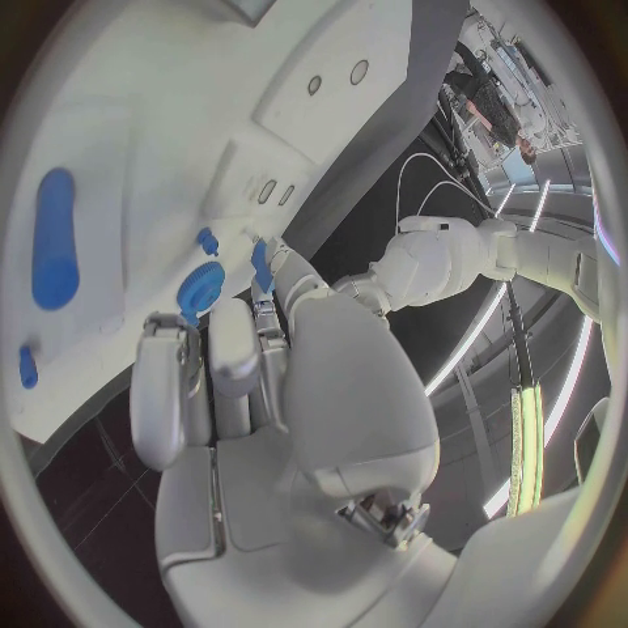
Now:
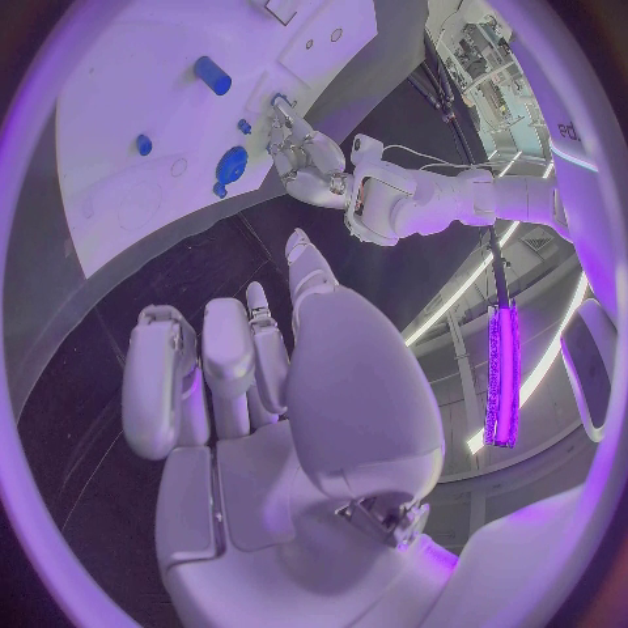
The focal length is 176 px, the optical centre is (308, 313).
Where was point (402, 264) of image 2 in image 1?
[412, 334]
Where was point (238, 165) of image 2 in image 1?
[214, 286]
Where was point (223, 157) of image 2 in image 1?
[185, 281]
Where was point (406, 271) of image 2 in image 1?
[416, 340]
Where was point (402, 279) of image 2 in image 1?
[412, 349]
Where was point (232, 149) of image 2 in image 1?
[197, 268]
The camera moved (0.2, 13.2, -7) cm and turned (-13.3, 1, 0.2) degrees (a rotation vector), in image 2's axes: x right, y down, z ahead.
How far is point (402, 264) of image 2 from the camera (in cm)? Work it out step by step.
Same point in image 1: (412, 334)
Lens distortion: too large to triangulate
Depth by eye ≈ 105.3 cm
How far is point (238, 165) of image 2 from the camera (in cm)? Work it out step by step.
Same point in image 1: (214, 286)
Lens distortion: too large to triangulate
Depth by eye ≈ 23.4 cm
